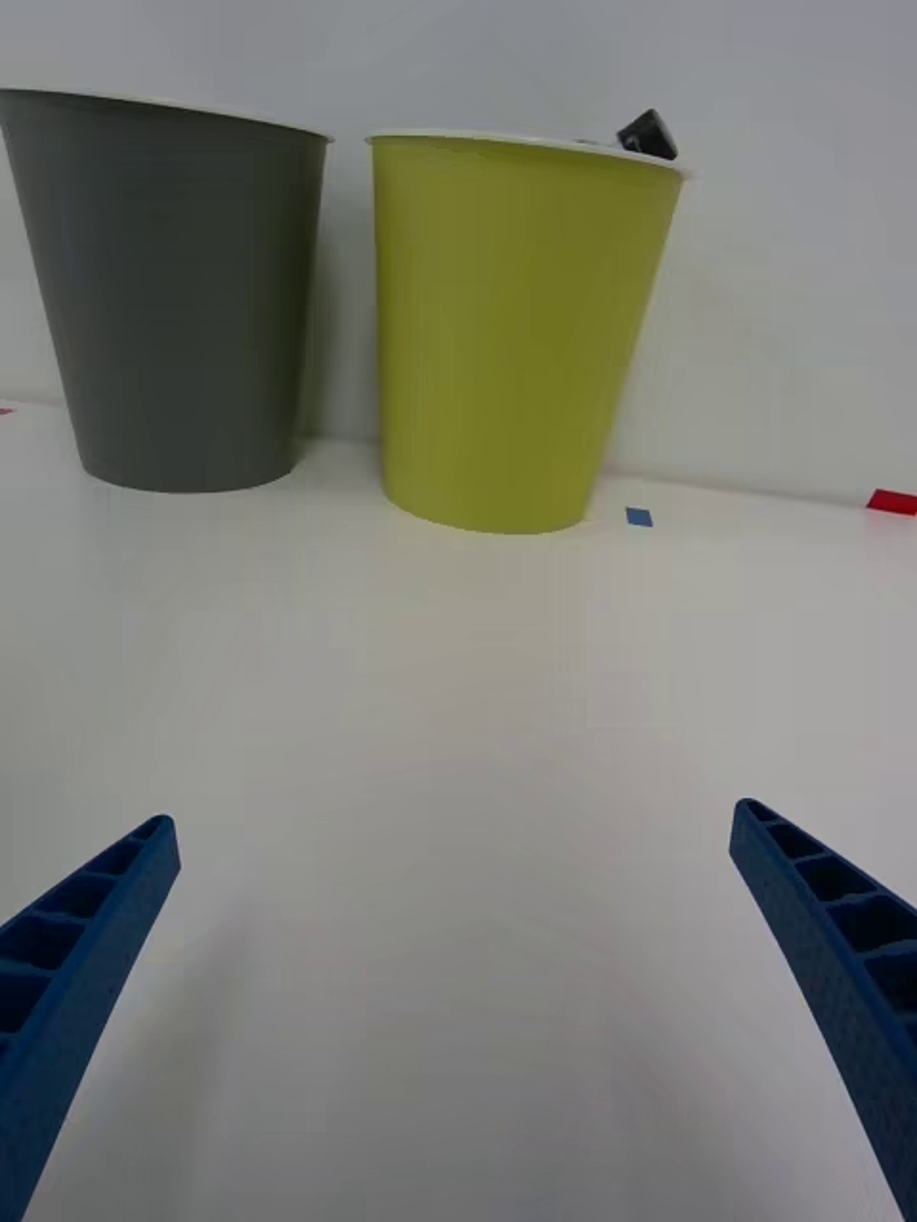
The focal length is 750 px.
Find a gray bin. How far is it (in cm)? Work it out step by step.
Location: (176, 287)
Endpoints: (125, 483), (164, 105)
Size in the image = √((164 − 125)² + (483 − 105)²) = 380 px
Real size ≈ 23.0 cm
Depth = focal length × real size / size in the image = 750 × 23.0 / 380 = 45.4 cm
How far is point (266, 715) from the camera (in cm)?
30.8
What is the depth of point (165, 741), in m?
0.287
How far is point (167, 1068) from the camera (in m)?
0.180
